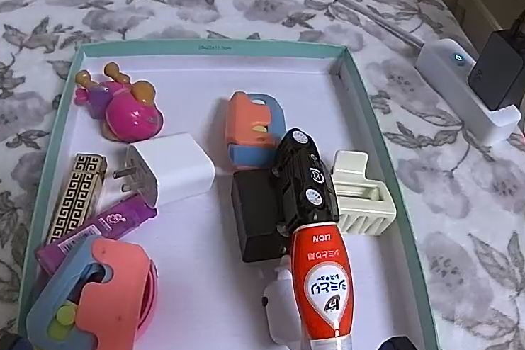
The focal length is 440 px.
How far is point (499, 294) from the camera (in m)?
0.256
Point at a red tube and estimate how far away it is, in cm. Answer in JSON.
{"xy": [324, 281], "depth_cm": 18.8}
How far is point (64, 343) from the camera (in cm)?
20.3
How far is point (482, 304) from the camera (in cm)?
25.3
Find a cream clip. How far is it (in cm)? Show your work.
Pixel: (364, 193)
Endpoints: (358, 152), (370, 235)
Size in pixels = √((370 − 358)² + (235 − 152)²) = 84 px
True size ≈ 5.5 cm
Distance from the camera = focal length × true size ÷ size in pixels = 440 × 5.5 ÷ 84 = 28.8 cm
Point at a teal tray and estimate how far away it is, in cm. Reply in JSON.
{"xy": [384, 161], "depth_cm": 28.4}
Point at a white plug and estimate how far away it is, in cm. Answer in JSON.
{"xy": [171, 168], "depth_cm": 26.3}
